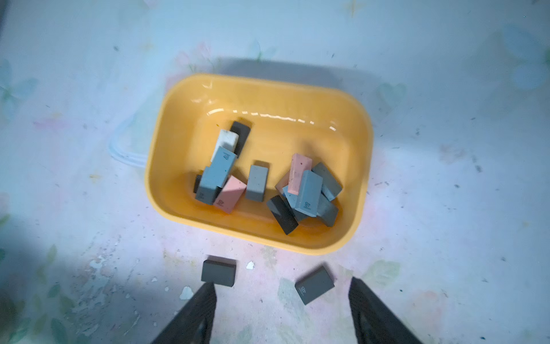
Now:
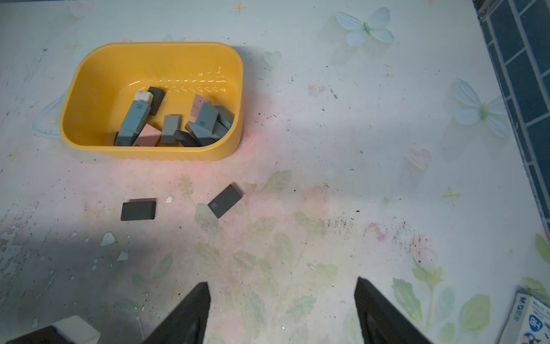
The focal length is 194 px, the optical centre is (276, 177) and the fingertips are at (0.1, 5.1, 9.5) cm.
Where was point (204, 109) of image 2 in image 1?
[308, 181]
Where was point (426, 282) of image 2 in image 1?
out of view
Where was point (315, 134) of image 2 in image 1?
[439, 220]
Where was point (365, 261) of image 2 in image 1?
out of view
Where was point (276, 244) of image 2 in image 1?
out of view
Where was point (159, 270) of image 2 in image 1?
[238, 341]
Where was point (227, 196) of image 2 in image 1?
[319, 283]
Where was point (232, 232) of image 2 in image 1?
[318, 322]
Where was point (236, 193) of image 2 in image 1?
[329, 279]
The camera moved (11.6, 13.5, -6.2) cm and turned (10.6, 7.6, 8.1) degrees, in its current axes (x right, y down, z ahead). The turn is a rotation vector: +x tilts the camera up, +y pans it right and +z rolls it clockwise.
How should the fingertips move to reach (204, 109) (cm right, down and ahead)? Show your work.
Match in image 1: (308, 181)
Lens distortion: small
Without the rotation = (308, 181) rotated by (-10.6, -7.6, -8.1) degrees = (285, 214)
Shift in y = 214 - 109 = 105 px
Pixels from centre = 214 - 177 = 37 px
Depth = (focal length × move down - pixels from centre × move ahead) / shift = (194 × 13.5 - 37 × (-6.2)) / 105 = (2619 - (-229.4)) / 105 = 2848.4 / 105 = 27.1 cm
Right of the camera ≈ -10.2 cm
Down from the camera ≈ -8.9 cm
Offset = (right, down, depth) - fingertips = (-10.2, -8.9, 27.1) - (0.1, 5.1, 9.5) = (-10.3, -14.0, 17.6) cm
If I closed now, would that point be between the fingertips? no
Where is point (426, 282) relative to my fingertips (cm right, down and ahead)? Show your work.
Match in image 1: out of view, so can't triangulate
Estimated depth ≈ 25.8 cm
Right of the camera ≈ 20.0 cm
Down from the camera ≈ 13.1 cm
Offset = (right, down, depth) - fingertips = (20.0, 13.1, 25.8) - (0.1, 5.1, 9.5) = (19.9, 8.0, 16.3) cm
If I closed now, would that point be between the fingertips? no
